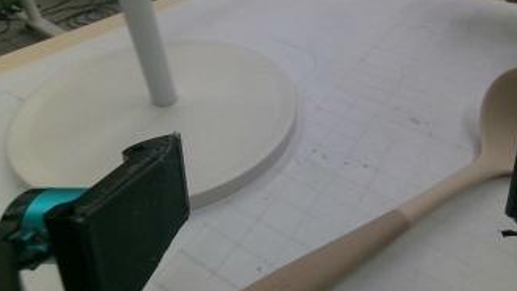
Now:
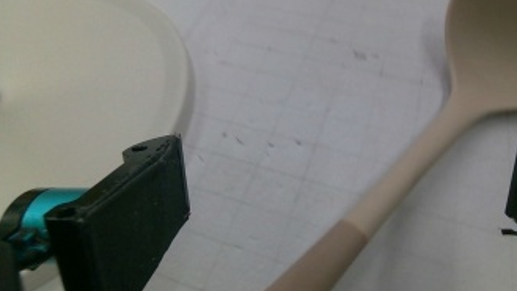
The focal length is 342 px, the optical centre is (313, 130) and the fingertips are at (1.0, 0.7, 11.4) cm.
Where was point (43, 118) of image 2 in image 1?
[202, 116]
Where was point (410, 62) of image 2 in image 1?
[452, 131]
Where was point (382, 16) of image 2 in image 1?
[434, 99]
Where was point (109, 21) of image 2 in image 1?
[247, 68]
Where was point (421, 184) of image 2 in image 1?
[451, 208]
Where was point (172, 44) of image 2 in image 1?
[287, 89]
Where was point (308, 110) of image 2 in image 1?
[374, 148]
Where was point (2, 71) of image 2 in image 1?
[179, 85]
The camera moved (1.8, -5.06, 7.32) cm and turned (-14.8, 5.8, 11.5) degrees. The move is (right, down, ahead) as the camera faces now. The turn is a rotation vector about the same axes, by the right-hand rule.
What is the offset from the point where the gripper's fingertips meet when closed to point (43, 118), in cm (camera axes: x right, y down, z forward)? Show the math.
Match in image 1: (202, 116)
Lens distortion: small
With the camera's turn undone = (202, 116) rotated by (14.8, -5.8, -11.5) degrees = (147, 51)
Parallax in x = 147 − 43 = 104 px
Pixels from centre = 147 − 313 = -166 px
Depth = (focal length × move right − pixels from centre × move ahead) ÷ parallax = (342 × 1.8 − (-166) × 7.32) ÷ 104 = (615.6 − (-1215.12)) ÷ 104 = 1830.72 ÷ 104 = 17.6 cm
Right of the camera = (x − centre x) × depth ÷ focal length = (43 − 313) × 17.6 ÷ 342 = -13.9 cm
Down from the camera = (y − centre y) × depth ÷ focal length = (118 − 130) × 17.6 ÷ 342 = -0.6 cm
From the fingertips = (right, down, depth) − fingertips = (-13.9, -0.6, 17.6) − (1.0, 0.7, 11.4) = (-14.9, -1.3, 6.2) cm
Would closing now pinch that exact spot? no
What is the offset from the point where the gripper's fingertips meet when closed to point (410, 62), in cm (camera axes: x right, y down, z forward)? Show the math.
Match in image 1: (452, 131)
Lens distortion: small
With the camera's turn undone = (452, 131) rotated by (14.8, -5.8, -11.5) degrees = (407, 18)
Parallax in y = 18 − 62 = -44 px
Pixels from centre = 18 − 130 = -112 px
Depth = (focal length × move down − pixels from centre × move ahead) ÷ parallax = (342 × (-5.06) − (-112) × 7.32) ÷ (-44) = (-1730.52 − (-819.84)) ÷ (-44) = -910.68 ÷ (-44) = 20.7 cm
Right of the camera = (x − centre x) × depth ÷ focal length = (410 − 313) × 20.7 ÷ 342 = 5.9 cm
Down from the camera = (y − centre y) × depth ÷ focal length = (62 − 130) × 20.7 ÷ 342 = -4.1 cm
From the fingertips = (right, down, depth) − fingertips = (5.9, -4.1, 20.7) − (1.0, 0.7, 11.4) = (4.9, -4.8, 9.3) cm
Would closing now pinch that exact spot? no
